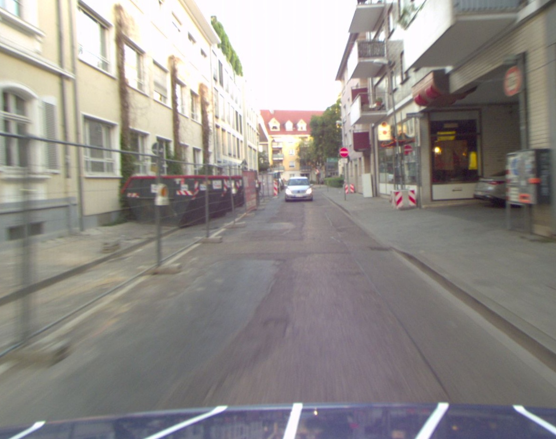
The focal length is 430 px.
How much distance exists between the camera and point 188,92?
91.0 feet

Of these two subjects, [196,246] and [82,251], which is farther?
[82,251]

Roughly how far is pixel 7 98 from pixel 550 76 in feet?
40.0

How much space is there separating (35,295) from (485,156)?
50.4 ft

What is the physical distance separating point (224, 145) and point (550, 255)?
3591 cm

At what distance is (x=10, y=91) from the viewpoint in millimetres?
10671

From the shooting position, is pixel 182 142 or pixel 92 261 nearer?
pixel 92 261

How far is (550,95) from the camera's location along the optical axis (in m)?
7.48

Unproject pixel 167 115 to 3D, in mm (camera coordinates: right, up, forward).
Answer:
(-5909, 5678, 23370)

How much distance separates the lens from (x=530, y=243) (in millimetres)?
8388

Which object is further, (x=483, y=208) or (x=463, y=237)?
(x=483, y=208)

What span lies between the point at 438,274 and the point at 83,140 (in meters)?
12.8

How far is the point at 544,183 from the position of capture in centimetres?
773

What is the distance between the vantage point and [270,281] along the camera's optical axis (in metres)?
7.07

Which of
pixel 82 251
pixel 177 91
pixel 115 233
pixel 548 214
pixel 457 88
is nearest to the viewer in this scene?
pixel 548 214

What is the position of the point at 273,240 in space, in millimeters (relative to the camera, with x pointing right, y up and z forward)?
(-78, -534, 11564)

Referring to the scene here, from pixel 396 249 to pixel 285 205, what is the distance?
15.4 meters

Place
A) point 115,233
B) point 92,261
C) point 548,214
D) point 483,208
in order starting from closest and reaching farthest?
1. point 548,214
2. point 92,261
3. point 115,233
4. point 483,208

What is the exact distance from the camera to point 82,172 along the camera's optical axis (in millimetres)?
14322

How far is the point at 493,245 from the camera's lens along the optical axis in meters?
8.66

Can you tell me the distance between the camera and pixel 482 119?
16.1 metres

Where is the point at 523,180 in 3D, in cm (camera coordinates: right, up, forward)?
(480, 78, 810)

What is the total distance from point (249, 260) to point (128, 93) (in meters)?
12.5
